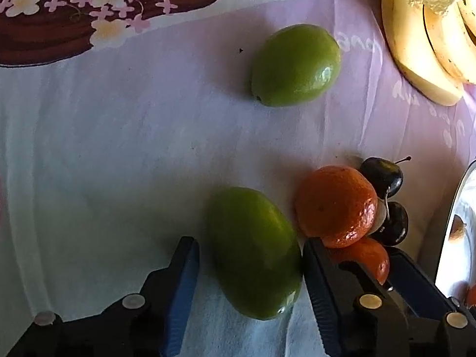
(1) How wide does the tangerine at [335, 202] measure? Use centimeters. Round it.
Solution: Approx. 4 cm.
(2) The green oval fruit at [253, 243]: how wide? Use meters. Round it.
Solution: Approx. 0.03 m.
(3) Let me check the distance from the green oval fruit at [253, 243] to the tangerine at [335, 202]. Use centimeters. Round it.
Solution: Approx. 5 cm.
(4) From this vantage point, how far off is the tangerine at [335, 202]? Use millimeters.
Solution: Approx. 131 mm.
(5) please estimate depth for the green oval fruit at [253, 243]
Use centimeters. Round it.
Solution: Approx. 11 cm.
